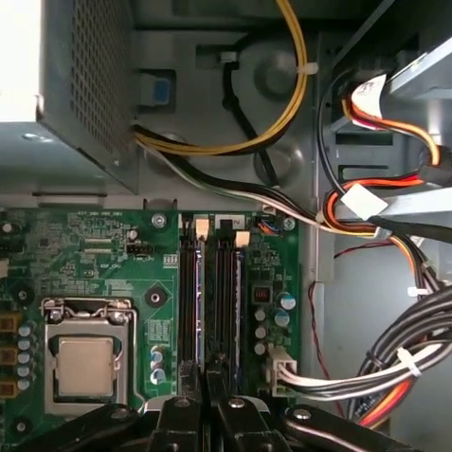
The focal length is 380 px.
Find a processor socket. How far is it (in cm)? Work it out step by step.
Location: (88, 364)
Edge pixels: (84, 337), (84, 397)
Size in the image = 397 - 337 = 60 px
Physical size ~ 3.3 cm
Depth = focal length * physical size / size in the image = 380 * 3.3 / 60 = 20.9 cm
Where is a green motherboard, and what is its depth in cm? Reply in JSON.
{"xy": [96, 255], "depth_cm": 21.1}
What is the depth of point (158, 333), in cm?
21.0
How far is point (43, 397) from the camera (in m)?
0.209
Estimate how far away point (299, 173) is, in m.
0.220
